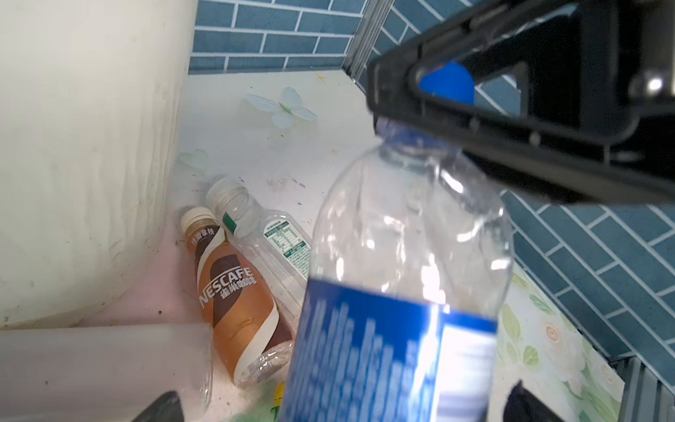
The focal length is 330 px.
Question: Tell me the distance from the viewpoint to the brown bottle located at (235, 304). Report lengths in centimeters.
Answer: 25.9 cm

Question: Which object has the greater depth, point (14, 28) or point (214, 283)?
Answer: point (214, 283)

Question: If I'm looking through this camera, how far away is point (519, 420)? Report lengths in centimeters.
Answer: 8.2 cm

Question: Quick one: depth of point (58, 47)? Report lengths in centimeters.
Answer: 11.5 cm

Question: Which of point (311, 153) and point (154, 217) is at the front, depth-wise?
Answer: point (154, 217)

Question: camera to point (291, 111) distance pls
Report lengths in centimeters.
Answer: 54.4 cm

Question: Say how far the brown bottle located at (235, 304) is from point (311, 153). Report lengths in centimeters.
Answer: 28.6 cm

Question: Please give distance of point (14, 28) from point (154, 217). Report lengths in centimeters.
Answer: 17.6 cm

